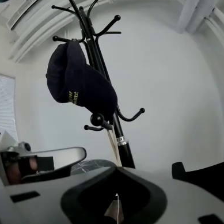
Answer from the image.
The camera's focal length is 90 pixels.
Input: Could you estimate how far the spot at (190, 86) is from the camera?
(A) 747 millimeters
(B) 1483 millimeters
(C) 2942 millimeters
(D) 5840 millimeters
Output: A
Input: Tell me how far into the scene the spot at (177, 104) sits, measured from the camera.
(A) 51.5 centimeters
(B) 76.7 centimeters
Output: B
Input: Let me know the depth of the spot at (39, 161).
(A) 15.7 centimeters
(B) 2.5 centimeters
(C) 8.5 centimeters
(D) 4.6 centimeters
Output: C
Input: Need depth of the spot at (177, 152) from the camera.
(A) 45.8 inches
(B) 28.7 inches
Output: B
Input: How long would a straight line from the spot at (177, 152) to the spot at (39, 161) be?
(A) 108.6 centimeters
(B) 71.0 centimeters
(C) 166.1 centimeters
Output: A
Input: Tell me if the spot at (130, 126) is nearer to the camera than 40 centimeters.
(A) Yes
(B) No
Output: B
